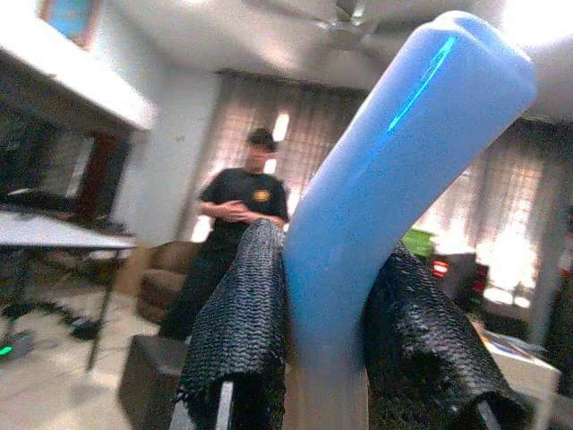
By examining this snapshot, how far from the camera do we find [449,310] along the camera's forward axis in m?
0.065

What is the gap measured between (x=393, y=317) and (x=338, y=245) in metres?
0.016

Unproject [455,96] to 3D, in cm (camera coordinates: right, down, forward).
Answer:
(3.0, -2.1, 6.5)

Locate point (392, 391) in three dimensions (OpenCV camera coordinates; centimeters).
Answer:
(1.8, 3.1, 6.2)

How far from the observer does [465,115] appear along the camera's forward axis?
0.216 feet

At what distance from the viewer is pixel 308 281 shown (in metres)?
0.072

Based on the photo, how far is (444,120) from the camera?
6.6 centimetres

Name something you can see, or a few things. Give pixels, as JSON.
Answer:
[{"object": "person", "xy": [243, 215]}]

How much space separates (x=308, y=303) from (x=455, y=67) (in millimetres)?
51

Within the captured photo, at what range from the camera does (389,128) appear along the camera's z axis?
0.218ft

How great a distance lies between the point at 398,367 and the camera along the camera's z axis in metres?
0.061

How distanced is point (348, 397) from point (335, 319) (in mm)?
22

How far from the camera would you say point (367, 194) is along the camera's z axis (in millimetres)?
68

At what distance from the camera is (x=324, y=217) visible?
71mm

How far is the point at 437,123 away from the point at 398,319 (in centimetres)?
3.6
